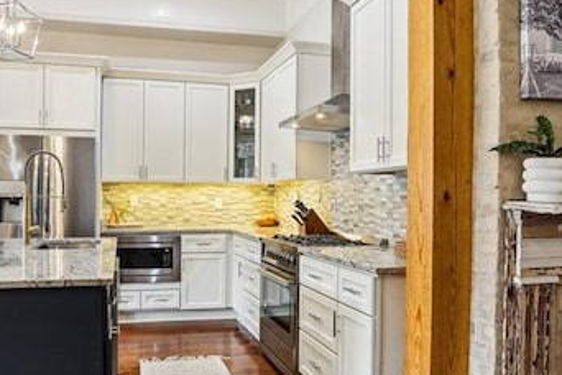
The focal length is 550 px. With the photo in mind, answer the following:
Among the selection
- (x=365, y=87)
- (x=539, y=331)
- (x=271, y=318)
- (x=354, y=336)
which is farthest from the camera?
(x=271, y=318)

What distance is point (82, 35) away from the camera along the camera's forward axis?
5913 millimetres

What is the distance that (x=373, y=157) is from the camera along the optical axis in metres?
3.26

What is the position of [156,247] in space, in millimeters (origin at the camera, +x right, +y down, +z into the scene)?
(-1263, 614, 5513)

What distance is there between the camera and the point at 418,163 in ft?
7.93

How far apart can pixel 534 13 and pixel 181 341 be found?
3.81 m

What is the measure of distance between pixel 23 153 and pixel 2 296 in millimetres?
3625

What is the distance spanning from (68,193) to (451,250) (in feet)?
13.4

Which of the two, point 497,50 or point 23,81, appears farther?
point 23,81

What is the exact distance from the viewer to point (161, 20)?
571cm

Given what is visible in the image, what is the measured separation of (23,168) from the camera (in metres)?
5.27

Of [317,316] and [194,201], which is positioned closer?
[317,316]

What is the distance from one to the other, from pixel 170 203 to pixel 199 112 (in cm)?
108

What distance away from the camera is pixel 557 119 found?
2369mm

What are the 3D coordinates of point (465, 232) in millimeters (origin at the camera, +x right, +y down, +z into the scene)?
(803, 199, 2378)

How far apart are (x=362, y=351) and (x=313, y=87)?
267 cm

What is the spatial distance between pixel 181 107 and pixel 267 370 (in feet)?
10.2

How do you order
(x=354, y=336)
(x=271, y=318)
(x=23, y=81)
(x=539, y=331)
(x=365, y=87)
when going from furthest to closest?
(x=23, y=81) > (x=271, y=318) > (x=365, y=87) > (x=354, y=336) > (x=539, y=331)

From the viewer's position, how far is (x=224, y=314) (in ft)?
19.0

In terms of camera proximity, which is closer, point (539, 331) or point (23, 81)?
point (539, 331)

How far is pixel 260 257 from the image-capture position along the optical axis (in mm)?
4538

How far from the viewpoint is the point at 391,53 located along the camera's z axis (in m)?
3.07

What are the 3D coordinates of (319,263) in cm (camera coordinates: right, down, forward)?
(23, 46, 324)
